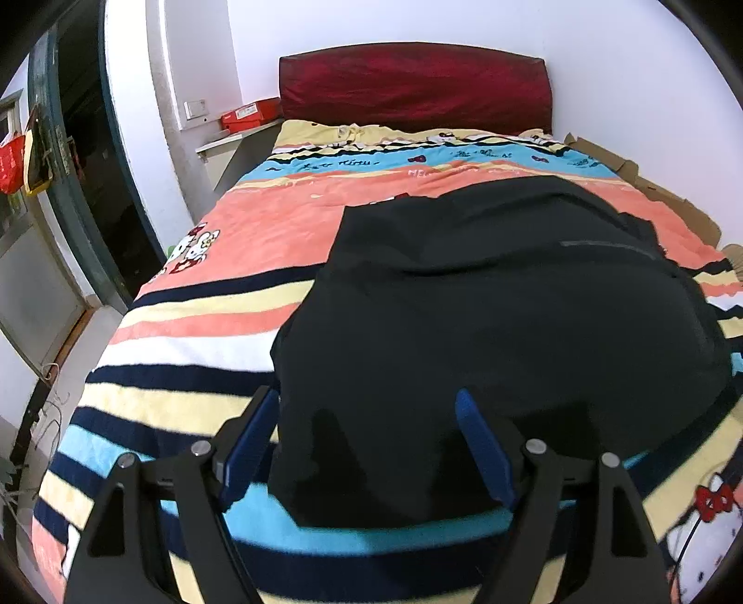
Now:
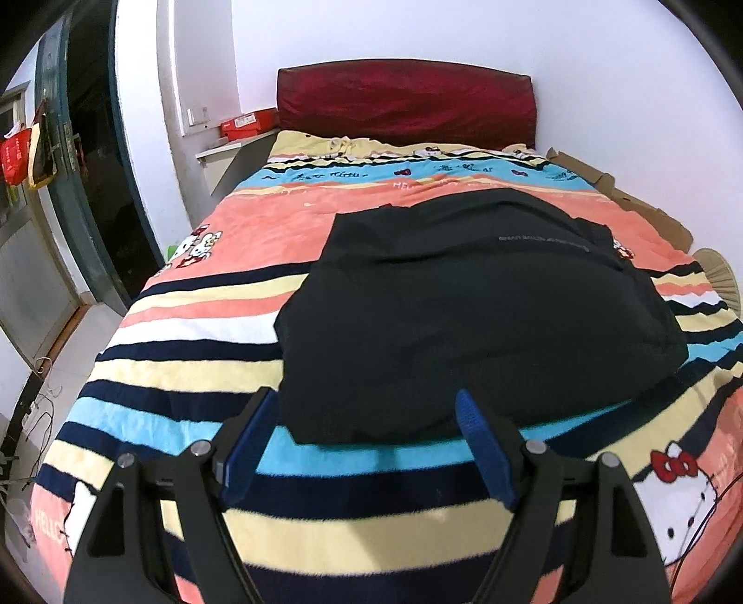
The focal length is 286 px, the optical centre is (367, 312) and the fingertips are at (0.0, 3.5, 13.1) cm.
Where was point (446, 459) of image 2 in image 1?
[468, 533]
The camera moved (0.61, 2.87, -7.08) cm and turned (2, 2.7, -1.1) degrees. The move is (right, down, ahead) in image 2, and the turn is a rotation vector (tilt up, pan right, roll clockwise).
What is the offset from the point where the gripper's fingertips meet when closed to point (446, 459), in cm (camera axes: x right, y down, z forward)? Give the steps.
Same point in image 1: (468, 533)
Lens distortion: too large to triangulate
Estimated depth ≈ 20.7 cm
Right of the camera ≈ 6.6 cm
Down from the camera ≈ 12.1 cm
Offset = (right, down, depth) - fingertips = (6.6, 12.1, 20.7) - (0.0, 3.5, 13.1) = (6.6, 8.6, 7.6) cm
Between the fingers? no
